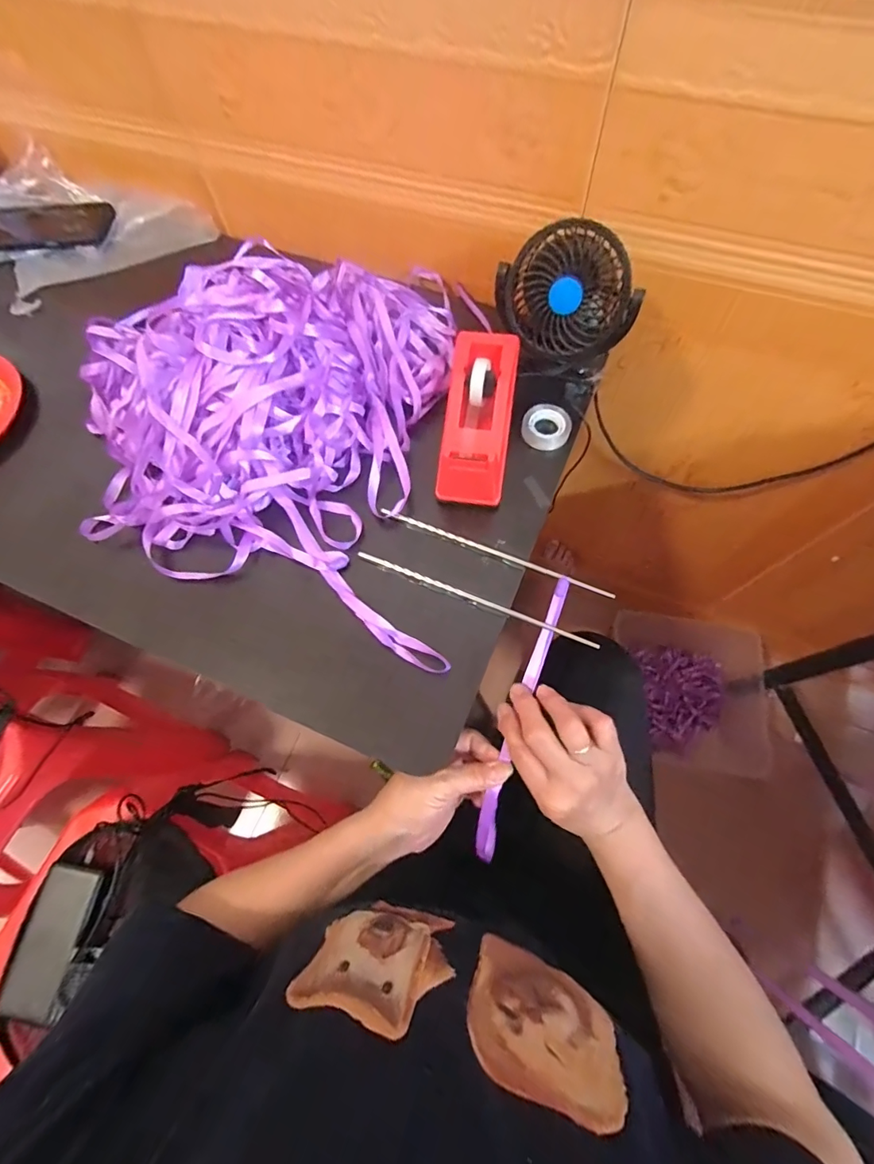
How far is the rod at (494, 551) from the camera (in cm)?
42.8
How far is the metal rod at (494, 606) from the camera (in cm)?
41.1
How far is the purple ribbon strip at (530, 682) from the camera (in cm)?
40.3
